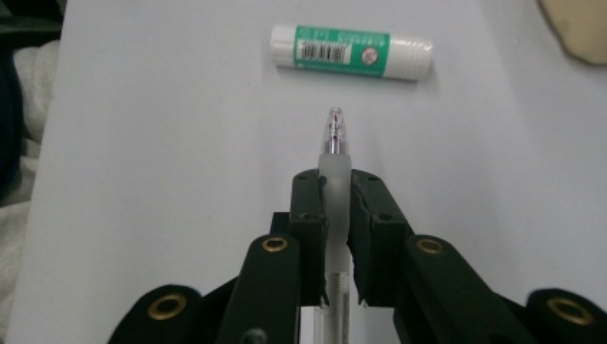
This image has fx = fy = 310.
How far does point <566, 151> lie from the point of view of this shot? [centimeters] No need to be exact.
18cm.
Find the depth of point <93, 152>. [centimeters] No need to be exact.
19cm.
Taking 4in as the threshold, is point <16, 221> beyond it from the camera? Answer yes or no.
Yes.
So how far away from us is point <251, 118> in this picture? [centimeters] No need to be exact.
19cm.
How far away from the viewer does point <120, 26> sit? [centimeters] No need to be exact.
22cm.
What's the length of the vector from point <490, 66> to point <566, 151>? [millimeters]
69mm.
